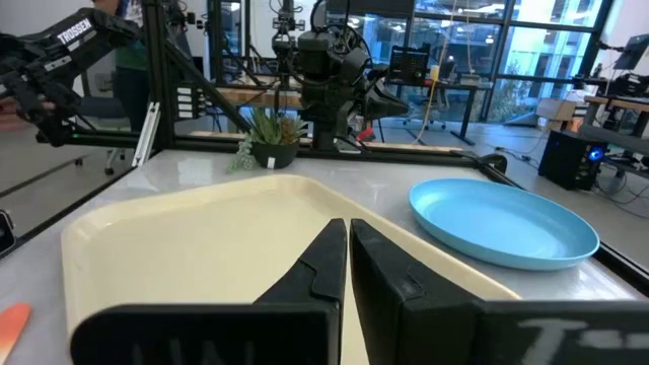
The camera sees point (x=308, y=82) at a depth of 0.617 metres.
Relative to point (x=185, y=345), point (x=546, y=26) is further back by 4.313 metres.
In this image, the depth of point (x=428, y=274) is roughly 0.069 metres.
